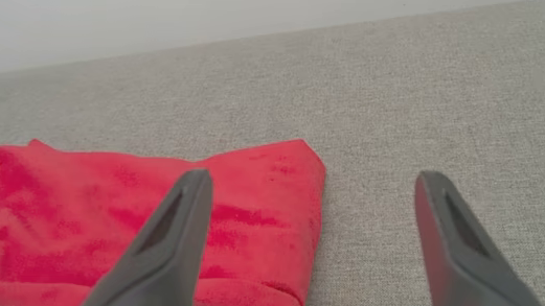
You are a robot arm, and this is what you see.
So which is further, pixel (365,180) or pixel (254,107)?
Answer:
Of pixel (365,180) and pixel (254,107), the one farther from the camera is pixel (254,107).
Need the closer of pixel (96,104) and pixel (477,296) to the camera.
Answer:
The nearer to the camera, of pixel (96,104) and pixel (477,296), is pixel (477,296).
How far away does pixel (235,209) sit from the point where this was shot?
Answer:
Pixel (235,209) sits 9.5 inches from the camera.
Pixel (291,185) — depth?
Answer:
Pixel (291,185) has a depth from the camera of 10.3 inches.
depth from camera for pixel (52,159)
Answer:
From the viewpoint of this photo, pixel (52,159) is 11.5 inches away.
how far away is pixel (254,107) from pixel (96,104)
Answer:
Pixel (96,104) and pixel (254,107) sit about 5.7 inches from each other.
